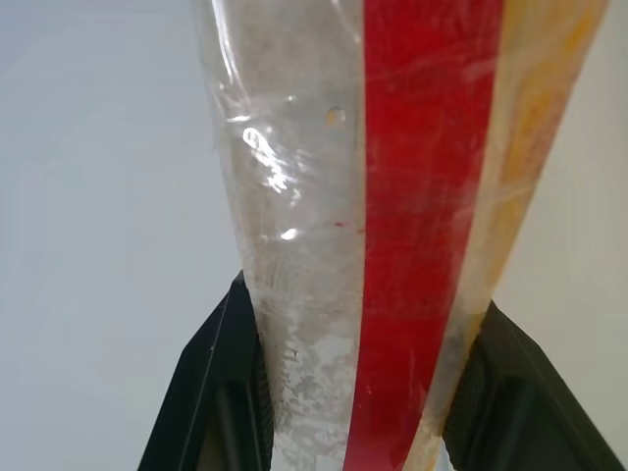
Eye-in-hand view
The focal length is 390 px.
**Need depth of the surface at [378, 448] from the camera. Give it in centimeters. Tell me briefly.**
The surface at [378, 448] is at a depth of 7.5 centimeters.

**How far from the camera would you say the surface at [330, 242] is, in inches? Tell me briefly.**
The z-distance from the camera to the surface at [330, 242] is 2.5 inches.

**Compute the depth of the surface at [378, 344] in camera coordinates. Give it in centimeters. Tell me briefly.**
The depth of the surface at [378, 344] is 6.6 centimeters.

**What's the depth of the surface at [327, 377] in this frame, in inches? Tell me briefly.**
The surface at [327, 377] appears at a camera distance of 2.8 inches.

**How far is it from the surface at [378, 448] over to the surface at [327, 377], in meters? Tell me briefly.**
From the surface at [378, 448] to the surface at [327, 377] it is 0.020 meters.

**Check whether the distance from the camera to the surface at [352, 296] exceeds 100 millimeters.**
Nope.

